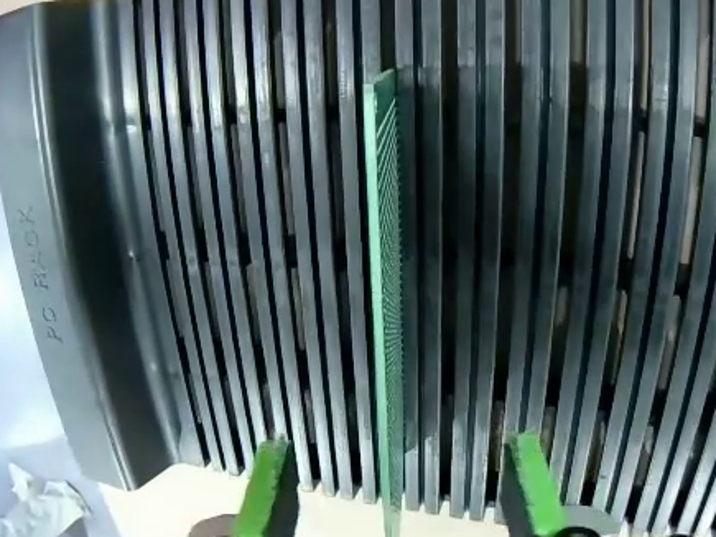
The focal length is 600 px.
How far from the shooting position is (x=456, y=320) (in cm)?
16.9

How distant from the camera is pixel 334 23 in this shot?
0.495 ft

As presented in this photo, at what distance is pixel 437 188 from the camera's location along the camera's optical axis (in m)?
0.156

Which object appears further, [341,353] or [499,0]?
[341,353]

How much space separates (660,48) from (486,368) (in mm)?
101

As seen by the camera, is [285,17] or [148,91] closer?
[285,17]

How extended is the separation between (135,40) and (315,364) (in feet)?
0.386

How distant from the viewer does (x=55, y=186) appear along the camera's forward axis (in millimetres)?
171

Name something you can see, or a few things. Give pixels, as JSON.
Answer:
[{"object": "PCB", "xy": [389, 279]}]

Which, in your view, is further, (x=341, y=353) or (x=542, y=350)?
(x=341, y=353)

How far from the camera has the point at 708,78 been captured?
0.409 feet

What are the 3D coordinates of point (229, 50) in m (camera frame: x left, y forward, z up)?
(0.037, 0.162, 0.063)

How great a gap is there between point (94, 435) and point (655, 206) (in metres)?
0.204

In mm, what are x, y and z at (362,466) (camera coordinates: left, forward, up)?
(-1, 198, -68)

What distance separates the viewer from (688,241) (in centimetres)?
14.1

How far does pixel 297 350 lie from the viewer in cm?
19.0

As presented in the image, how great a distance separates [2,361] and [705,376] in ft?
6.498

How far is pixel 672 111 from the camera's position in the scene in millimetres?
131
